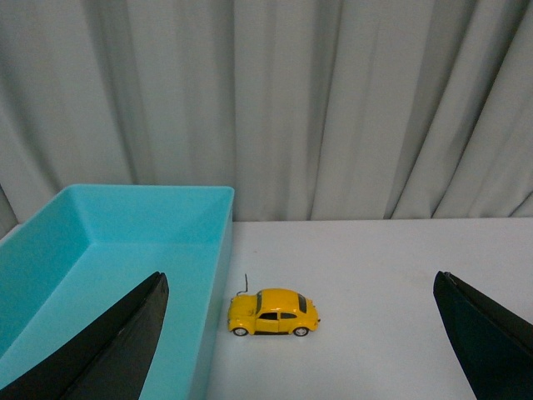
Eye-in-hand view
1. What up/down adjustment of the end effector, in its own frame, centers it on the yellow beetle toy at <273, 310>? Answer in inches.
8.4 down
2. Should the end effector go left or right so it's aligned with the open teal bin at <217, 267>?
left
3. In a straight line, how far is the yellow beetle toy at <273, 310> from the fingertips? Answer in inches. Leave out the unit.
11.0
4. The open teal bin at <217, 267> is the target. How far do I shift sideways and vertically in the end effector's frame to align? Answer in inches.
2.2 left / 5.9 down
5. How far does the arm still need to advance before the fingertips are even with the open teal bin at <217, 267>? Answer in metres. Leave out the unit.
0.178
